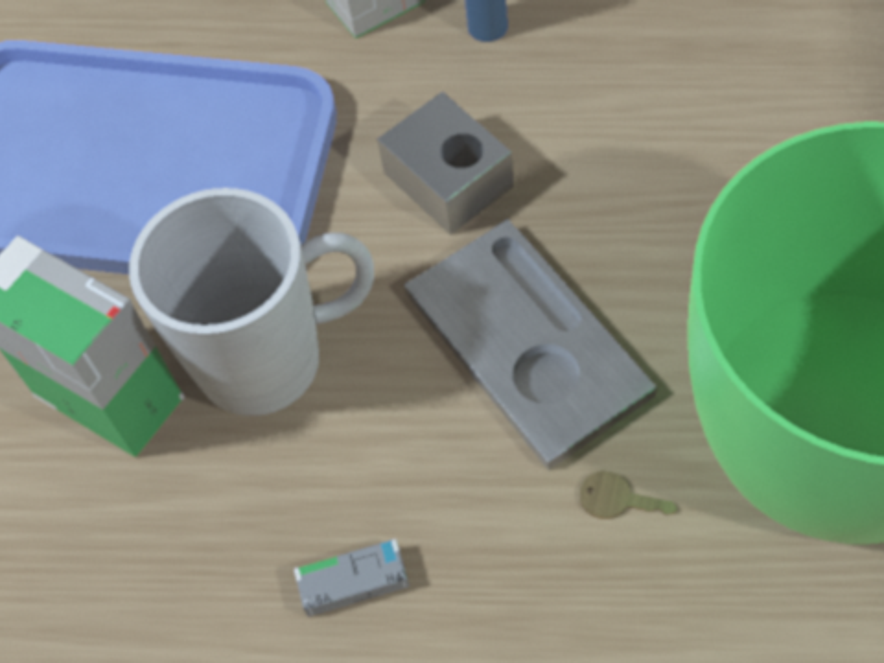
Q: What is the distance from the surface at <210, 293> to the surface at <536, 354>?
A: Around 182 mm
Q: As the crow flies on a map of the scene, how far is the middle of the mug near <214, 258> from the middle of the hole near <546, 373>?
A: Around 162 mm
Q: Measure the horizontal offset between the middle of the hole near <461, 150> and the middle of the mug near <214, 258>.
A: Around 162 mm
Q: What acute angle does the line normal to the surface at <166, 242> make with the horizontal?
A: Around 2 degrees
